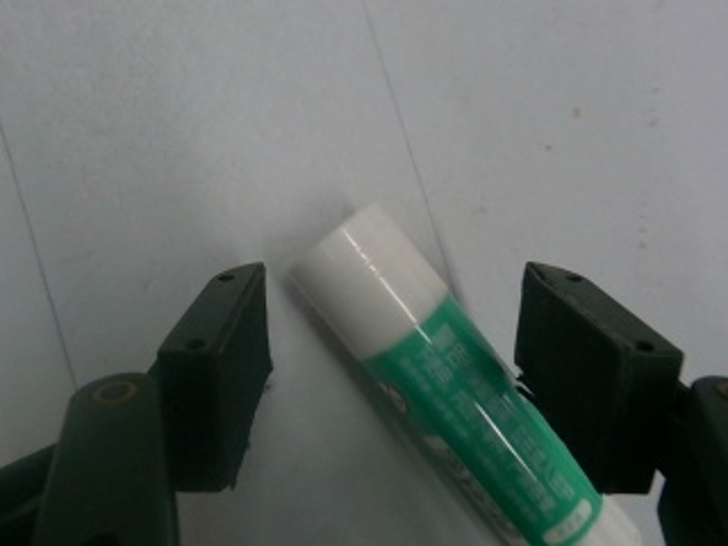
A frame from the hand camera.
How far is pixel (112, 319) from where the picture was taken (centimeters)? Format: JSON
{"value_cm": 11.5}

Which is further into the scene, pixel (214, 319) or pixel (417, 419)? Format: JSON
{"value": "pixel (417, 419)"}

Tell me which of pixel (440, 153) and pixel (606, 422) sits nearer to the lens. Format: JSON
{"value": "pixel (606, 422)"}

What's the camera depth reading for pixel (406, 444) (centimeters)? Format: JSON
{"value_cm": 12.7}

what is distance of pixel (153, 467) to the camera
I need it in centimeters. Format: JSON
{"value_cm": 5.2}

